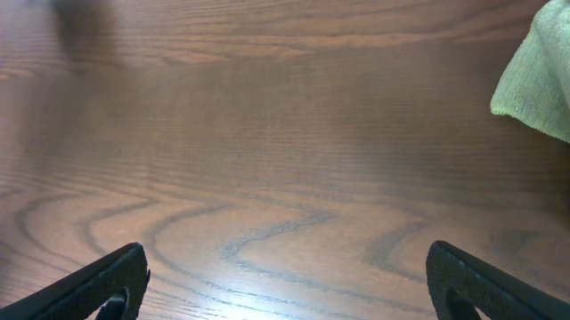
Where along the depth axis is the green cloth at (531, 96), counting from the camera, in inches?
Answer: That's 9.4 inches.
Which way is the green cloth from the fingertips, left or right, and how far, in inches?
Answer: Looks like 8.1 inches to the right.
